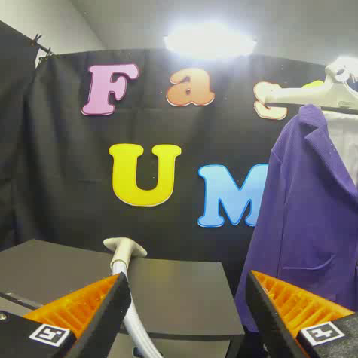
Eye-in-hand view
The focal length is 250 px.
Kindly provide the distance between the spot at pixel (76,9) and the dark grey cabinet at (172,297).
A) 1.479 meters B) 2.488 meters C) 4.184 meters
B) 2.488 meters

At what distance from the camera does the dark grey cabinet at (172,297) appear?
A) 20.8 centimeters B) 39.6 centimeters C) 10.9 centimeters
B) 39.6 centimeters

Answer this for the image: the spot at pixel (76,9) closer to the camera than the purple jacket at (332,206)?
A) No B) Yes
A) No

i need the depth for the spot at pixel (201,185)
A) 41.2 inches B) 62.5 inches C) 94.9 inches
A) 41.2 inches

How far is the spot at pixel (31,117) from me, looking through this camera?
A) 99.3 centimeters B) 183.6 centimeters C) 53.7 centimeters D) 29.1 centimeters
A) 99.3 centimeters

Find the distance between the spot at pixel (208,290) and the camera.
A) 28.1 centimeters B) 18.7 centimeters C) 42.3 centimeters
C) 42.3 centimeters

